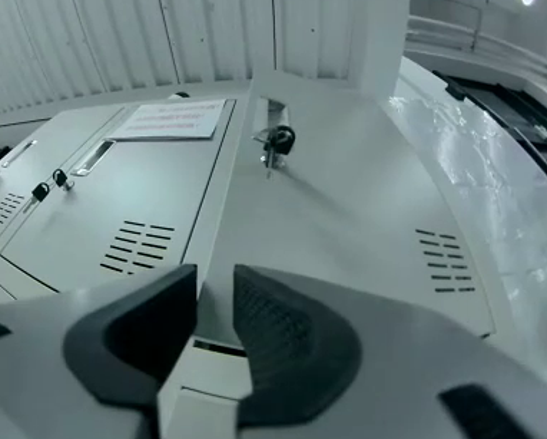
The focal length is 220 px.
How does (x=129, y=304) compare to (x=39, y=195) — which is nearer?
(x=129, y=304)

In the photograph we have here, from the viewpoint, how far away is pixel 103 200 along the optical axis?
0.745ft

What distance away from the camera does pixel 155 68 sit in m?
1.155

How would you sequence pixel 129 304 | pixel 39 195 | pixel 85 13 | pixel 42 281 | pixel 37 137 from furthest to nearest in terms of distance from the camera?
1. pixel 85 13
2. pixel 37 137
3. pixel 39 195
4. pixel 42 281
5. pixel 129 304

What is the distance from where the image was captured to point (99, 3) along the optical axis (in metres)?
0.656

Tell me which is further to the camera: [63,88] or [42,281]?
[63,88]

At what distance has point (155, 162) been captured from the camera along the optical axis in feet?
0.901

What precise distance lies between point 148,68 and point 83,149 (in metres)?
1.419

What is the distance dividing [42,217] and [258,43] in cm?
147.6

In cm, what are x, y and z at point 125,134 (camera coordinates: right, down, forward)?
(-27.1, -14.8, 31.2)

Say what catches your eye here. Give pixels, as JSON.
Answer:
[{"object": "open vented grey door", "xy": [371, 197]}]

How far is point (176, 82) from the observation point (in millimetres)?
1271

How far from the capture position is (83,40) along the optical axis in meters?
0.843

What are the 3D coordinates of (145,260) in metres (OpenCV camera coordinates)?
(-0.121, 0.046, 0.190)

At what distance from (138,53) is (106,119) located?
1310 millimetres

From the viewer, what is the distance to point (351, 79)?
1.234 m

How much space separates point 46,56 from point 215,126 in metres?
2.280

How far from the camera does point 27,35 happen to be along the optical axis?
60.8cm
